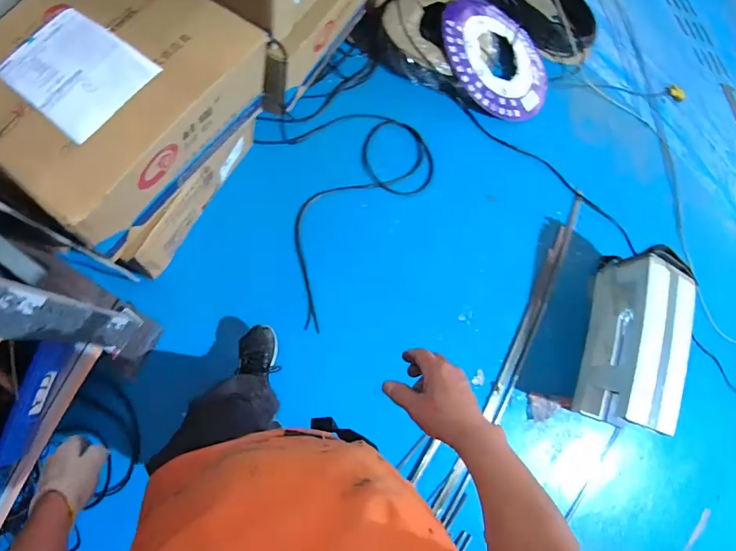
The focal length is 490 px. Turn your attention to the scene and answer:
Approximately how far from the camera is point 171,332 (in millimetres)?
1207

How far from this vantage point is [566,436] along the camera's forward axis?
1482 millimetres

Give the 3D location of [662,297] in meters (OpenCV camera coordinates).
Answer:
(0.930, 0.033, 1.315)

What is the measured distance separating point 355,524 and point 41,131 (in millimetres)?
819

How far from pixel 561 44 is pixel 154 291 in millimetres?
1843

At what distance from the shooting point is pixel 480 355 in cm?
141.6

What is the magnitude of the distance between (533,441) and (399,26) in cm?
135.0

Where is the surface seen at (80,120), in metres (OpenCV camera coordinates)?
(-0.482, -0.291, 0.714)

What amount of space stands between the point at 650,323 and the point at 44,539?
153.4 cm

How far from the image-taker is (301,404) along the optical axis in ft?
4.165

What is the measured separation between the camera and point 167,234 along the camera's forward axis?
109.0 centimetres

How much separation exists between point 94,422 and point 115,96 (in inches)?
32.19

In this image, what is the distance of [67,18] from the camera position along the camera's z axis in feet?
2.383

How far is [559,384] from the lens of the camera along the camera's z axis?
58.42 inches

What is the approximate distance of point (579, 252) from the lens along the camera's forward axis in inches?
61.11

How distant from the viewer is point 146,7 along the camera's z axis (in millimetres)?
805

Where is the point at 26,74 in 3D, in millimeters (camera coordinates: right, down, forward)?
(-622, -423, 712)
